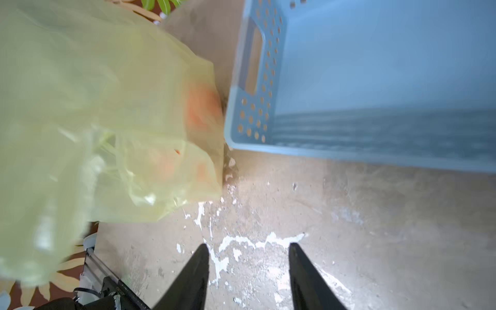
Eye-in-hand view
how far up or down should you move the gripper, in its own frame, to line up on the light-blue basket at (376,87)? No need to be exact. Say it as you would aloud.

sixty-five millimetres up

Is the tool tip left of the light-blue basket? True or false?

true

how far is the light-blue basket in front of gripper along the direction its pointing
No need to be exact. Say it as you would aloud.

one hundred thirty-four millimetres

